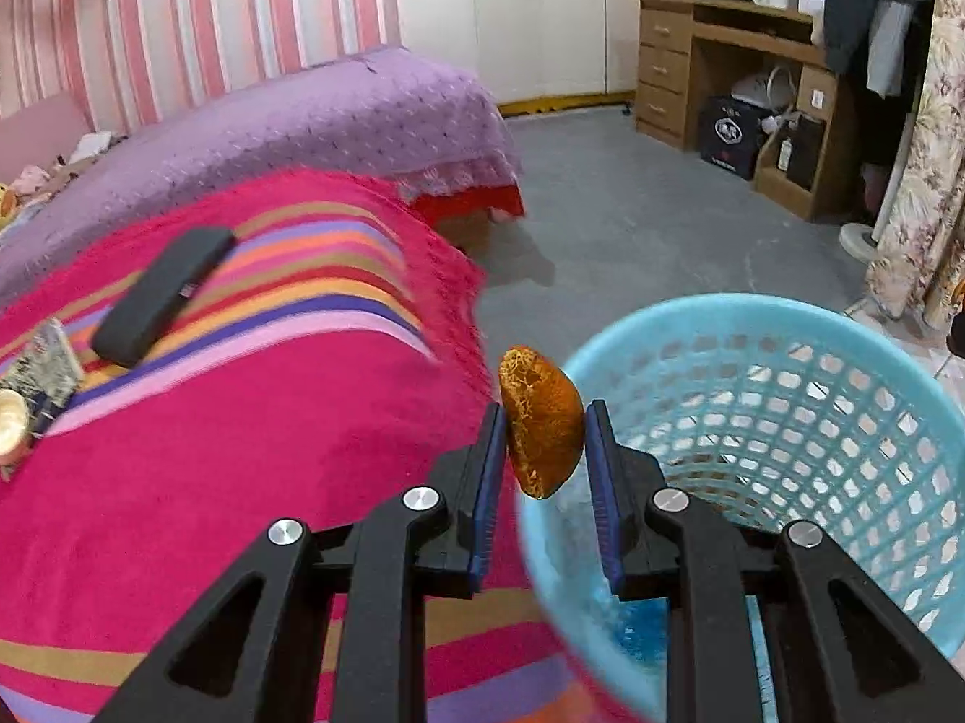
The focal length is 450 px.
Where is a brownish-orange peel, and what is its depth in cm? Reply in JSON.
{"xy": [539, 436], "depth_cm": 11.1}
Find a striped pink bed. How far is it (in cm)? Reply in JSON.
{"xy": [219, 425], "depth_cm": 17.7}
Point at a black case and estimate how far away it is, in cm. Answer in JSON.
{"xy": [160, 296], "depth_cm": 24.2}
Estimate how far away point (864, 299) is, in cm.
103.8
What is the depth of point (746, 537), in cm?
6.7
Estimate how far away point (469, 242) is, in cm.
122.6
